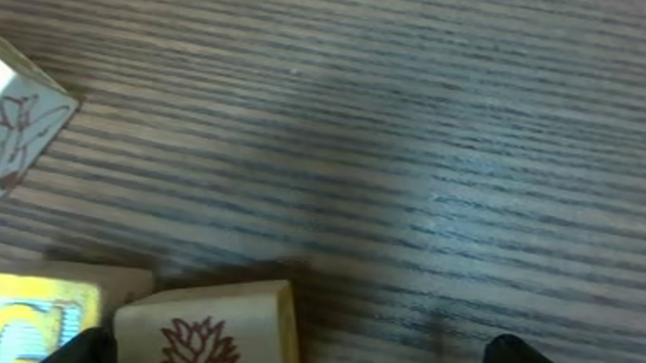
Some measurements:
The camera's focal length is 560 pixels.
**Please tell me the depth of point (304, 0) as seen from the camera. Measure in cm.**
13.8 centimeters

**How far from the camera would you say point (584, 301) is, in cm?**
12.9 centimeters

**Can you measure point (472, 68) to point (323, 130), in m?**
0.039 meters

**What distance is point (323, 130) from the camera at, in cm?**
13.5 centimeters

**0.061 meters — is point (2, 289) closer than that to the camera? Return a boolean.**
False

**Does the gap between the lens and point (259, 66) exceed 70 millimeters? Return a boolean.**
True

